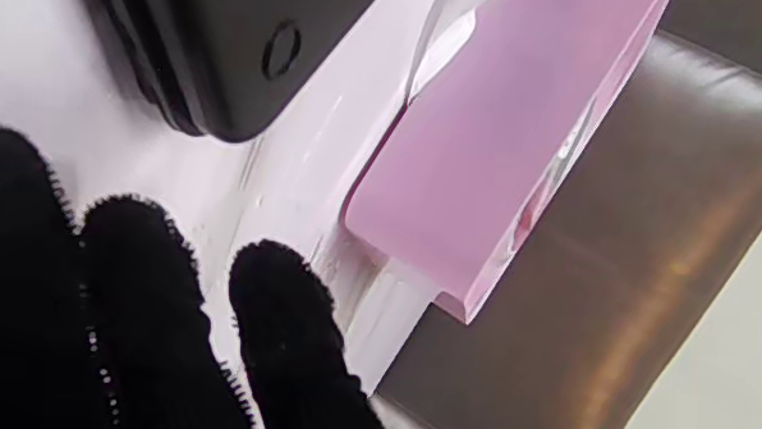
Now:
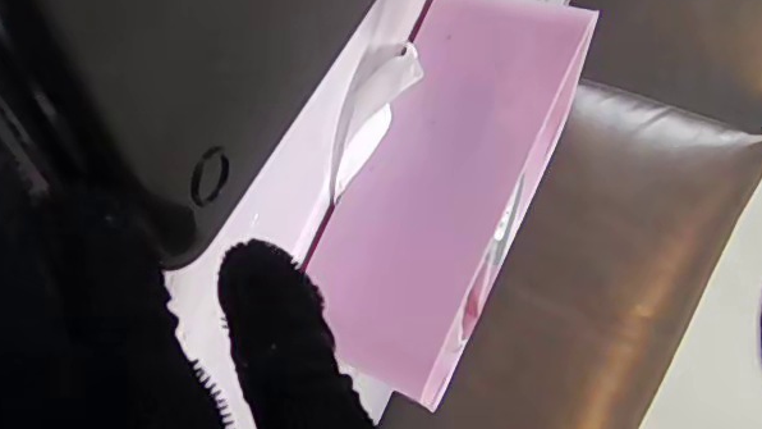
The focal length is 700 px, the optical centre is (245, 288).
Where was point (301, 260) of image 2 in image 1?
[368, 155]
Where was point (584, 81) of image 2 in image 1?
[663, 24]
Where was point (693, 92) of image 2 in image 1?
out of view
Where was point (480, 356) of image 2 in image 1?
[510, 294]
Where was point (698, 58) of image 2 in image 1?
out of view
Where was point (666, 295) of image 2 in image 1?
[705, 255]
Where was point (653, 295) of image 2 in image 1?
[693, 254]
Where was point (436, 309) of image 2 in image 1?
[489, 217]
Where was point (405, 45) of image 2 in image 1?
out of view
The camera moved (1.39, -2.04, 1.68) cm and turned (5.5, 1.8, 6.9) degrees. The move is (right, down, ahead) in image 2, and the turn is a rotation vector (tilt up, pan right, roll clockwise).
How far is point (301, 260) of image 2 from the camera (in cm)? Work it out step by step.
In image 1: (368, 155)
Lens distortion: small
Corrected for the turn = (368, 155) rotated by (-5.5, -1.8, -6.9) degrees = (331, 212)
Shift in y = 212 − 260 = -48 px
Pixels from centre = 212 − 288 = -76 px
Depth = (focal length × move down − pixels from centre × move ahead) ÷ shift = (700 × (-2.04) − (-76) × 1.68) ÷ (-48) = (-1428 − (-127.68)) ÷ (-48) = -1300.32 ÷ (-48) = 27.1 cm
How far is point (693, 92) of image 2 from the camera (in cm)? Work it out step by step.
In image 1: out of view, so can't triangulate
Depth by eye ≈ 57.5 cm
